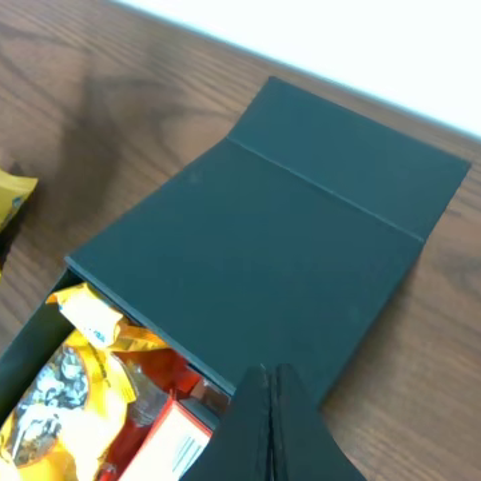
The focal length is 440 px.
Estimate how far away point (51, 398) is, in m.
0.294
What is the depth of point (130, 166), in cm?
42.4
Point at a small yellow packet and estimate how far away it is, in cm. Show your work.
Location: (98, 319)
Opposite edges: (60, 291), (139, 350)
Span in the image = √((139 - 60)² + (350 - 291)²) = 99 px
Actual span ≈ 7.0 cm
Distance from the camera = focal length × actual span / span in the image = 440 × 7.0 / 99 = 31.1 cm
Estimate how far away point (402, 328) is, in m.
0.324
